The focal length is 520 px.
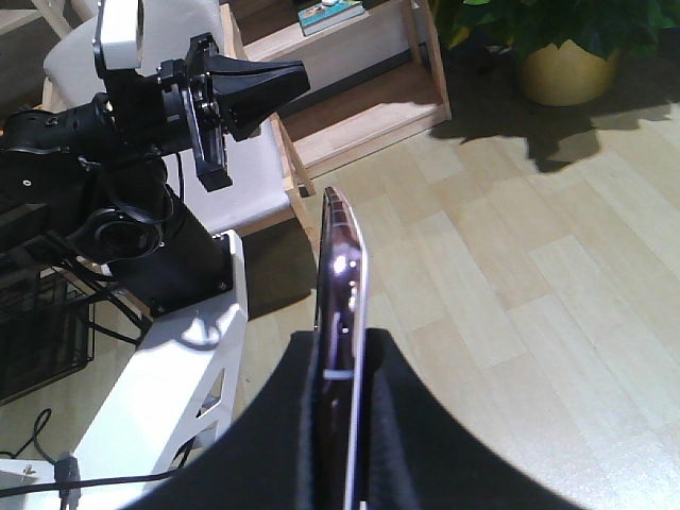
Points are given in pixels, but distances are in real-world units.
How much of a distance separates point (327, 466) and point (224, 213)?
118.2 centimetres

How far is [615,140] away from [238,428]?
66.98 inches

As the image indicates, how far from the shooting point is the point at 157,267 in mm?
519

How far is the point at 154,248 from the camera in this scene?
475 mm

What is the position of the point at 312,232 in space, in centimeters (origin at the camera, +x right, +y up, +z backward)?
(-7.3, 1.7, -128.6)

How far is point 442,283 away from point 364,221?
0.340 m

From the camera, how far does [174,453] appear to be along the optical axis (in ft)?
1.563

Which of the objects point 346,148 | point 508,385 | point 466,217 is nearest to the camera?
point 508,385

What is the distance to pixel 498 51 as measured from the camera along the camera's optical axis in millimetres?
1951

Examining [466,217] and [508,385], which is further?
[466,217]

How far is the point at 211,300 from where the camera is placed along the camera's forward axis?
22.39 inches

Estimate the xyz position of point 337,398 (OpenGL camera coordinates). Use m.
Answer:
(-0.001, -0.029, -0.095)

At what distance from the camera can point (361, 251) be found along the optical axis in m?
0.118

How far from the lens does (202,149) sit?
382 mm

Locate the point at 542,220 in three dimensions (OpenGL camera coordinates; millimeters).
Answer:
(546, 51, -1455)

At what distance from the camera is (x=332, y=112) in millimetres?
1942

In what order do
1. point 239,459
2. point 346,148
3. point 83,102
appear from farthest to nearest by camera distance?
point 346,148 → point 83,102 → point 239,459

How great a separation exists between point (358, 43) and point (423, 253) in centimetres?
85.6

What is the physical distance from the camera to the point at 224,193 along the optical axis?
4.170ft

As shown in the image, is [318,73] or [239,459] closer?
[239,459]

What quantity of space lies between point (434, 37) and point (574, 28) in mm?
413

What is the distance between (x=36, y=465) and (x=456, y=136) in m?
1.552

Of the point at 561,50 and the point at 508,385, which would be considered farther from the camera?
the point at 561,50
